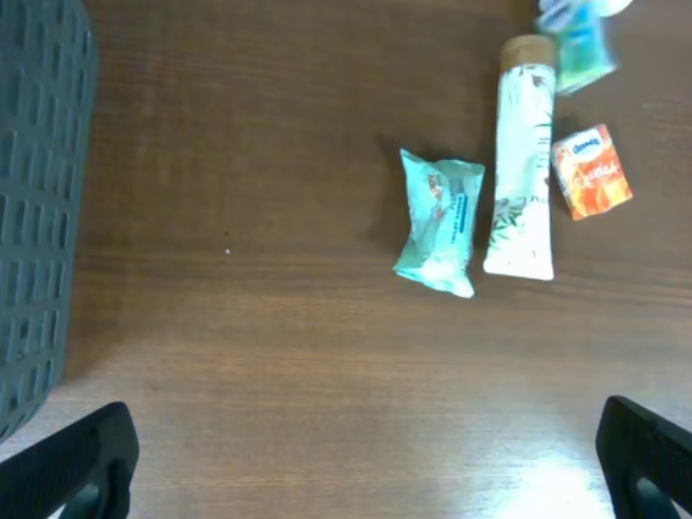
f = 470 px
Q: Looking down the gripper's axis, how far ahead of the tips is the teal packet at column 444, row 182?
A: 30.6 centimeters.
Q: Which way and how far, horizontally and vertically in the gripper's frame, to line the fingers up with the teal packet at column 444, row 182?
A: Right 6.1 centimeters / down 4.1 centimeters.
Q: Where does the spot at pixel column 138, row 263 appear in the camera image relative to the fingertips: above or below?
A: Above.
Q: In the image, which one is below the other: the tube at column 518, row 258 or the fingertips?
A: The fingertips.
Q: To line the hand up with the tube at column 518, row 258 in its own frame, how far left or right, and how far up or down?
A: Right 12.6 centimeters / down 10.4 centimeters.
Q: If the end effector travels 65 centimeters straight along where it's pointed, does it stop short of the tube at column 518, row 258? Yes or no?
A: No.
